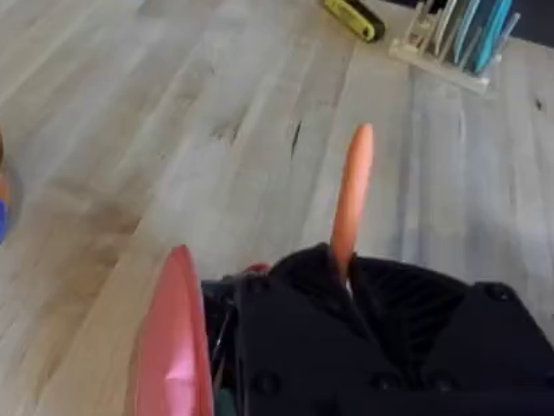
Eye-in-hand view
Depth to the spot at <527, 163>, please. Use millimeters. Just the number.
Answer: 564
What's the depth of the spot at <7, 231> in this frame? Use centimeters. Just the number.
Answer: 38.3
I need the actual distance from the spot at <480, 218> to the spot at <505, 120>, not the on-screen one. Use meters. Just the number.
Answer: 0.171
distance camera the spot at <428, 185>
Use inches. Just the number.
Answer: 20.1
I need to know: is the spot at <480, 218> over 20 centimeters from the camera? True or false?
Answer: true
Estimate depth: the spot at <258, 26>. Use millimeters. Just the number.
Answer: 631
